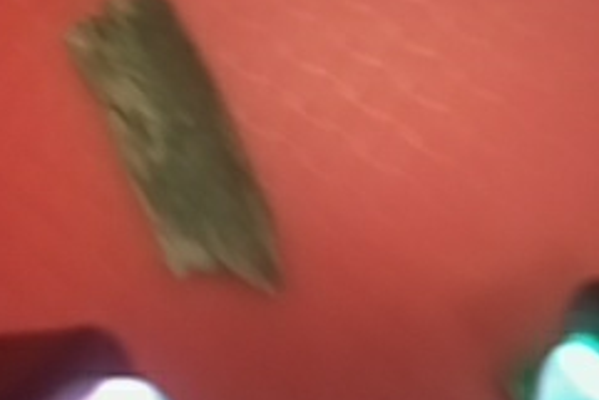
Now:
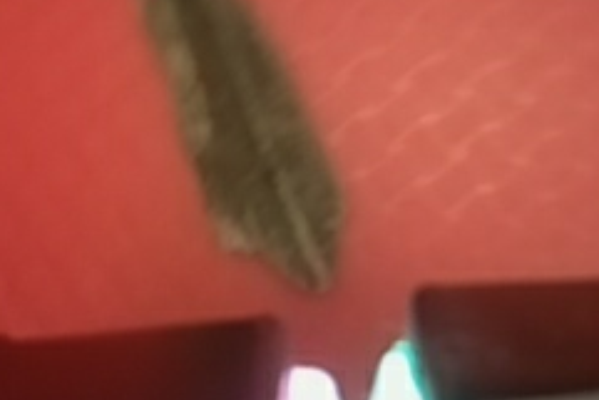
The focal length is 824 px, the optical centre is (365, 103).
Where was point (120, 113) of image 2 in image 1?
[74, 163]
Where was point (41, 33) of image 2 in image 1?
out of view
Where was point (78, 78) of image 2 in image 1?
[25, 143]
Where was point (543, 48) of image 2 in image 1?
[427, 1]
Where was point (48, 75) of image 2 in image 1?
out of view
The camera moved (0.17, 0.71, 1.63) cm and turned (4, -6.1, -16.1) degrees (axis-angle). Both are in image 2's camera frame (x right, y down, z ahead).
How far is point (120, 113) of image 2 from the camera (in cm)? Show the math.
Same point in image 1: (74, 163)
Lens distortion: small
Corrected for the turn = (74, 163) rotated by (-4, 6.1, 16.1) degrees = (155, 149)
Parallax in y = 149 - 113 = 36 px
Pixels from centre = 149 - 103 = 46 px
Depth = (focal length * move down - pixels from centre * move ahead) / parallax = (824 * 0.71 - 46 * 1.63) / 36 = (585.04 - 74.98) / 36 = 510.06 / 36 = 14.2 cm
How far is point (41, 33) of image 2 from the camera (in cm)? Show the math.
Same point in image 1: out of view, so can't triangulate
Depth by eye ~ 14.3 cm
